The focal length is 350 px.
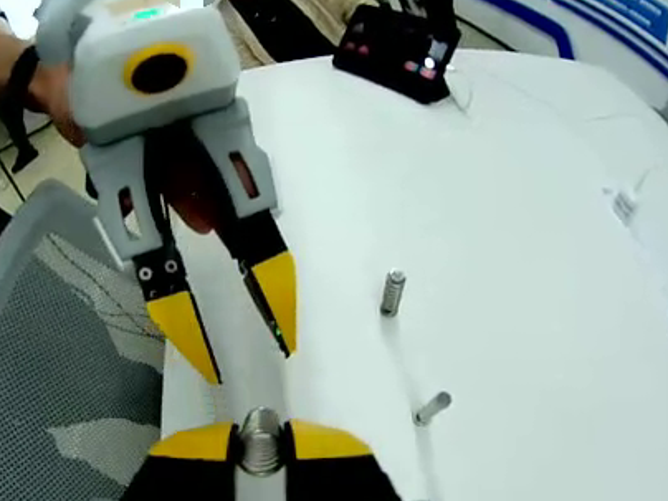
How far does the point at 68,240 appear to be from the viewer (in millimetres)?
248

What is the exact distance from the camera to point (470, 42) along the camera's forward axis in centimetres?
255.4

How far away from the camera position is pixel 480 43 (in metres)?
2.542

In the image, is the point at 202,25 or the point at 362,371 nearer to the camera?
the point at 202,25

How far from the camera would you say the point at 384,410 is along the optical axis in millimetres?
249

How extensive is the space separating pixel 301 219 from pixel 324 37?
68.8 cm

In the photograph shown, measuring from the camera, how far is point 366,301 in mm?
309

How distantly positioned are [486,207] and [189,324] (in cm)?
34.7

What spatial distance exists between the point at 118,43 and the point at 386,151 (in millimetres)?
382

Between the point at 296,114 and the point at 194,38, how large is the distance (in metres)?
0.423

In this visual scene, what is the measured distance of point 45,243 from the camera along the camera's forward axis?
0.728ft

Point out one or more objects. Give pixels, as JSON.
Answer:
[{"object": "spring", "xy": [257, 438]}, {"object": "mesh chair", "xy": [43, 397]}]

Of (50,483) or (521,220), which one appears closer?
(50,483)

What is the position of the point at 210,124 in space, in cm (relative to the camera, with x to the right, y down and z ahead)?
(-5.8, -6.2, 15.3)

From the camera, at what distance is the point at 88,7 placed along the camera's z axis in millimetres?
84

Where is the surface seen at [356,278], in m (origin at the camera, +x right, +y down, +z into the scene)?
(0.021, 0.026, 0.324)

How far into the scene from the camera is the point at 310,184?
404 mm

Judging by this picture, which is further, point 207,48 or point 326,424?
point 326,424
